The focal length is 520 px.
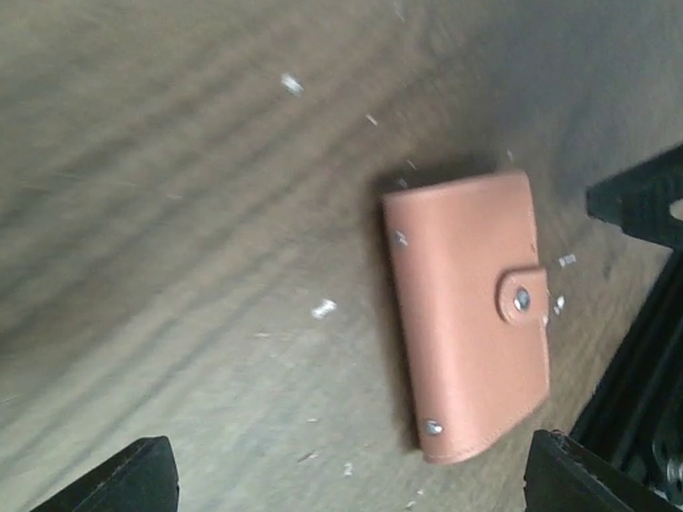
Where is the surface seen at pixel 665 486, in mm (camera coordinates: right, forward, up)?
(205, 314, -146)

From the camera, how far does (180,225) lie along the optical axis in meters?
0.15

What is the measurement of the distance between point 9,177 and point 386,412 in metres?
0.15

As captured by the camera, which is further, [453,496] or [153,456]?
[453,496]

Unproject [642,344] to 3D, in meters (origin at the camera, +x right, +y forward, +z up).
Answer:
(0.191, 0.319, -0.056)

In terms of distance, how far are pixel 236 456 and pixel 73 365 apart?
2.27 inches

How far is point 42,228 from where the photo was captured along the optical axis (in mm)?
134

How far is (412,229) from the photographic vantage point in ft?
0.61

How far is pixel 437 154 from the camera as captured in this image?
0.712ft

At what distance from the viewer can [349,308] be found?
18.9cm

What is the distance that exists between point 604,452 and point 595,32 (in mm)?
240

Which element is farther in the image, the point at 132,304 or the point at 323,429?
the point at 323,429

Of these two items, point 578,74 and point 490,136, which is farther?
point 578,74

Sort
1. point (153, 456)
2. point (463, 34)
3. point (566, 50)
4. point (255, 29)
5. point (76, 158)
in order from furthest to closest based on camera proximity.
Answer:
point (566, 50), point (463, 34), point (255, 29), point (76, 158), point (153, 456)

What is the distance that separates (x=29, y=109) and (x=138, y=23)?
0.04 m

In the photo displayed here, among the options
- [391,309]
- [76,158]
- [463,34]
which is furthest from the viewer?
[463,34]

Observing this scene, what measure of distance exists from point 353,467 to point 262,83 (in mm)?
139

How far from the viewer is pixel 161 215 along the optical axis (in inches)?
5.95

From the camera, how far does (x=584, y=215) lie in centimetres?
28.3

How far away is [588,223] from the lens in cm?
28.4

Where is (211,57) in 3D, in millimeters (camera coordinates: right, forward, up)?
(-40, 161, 61)

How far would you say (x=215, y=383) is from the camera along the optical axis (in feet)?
0.52

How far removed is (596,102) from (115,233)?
267mm
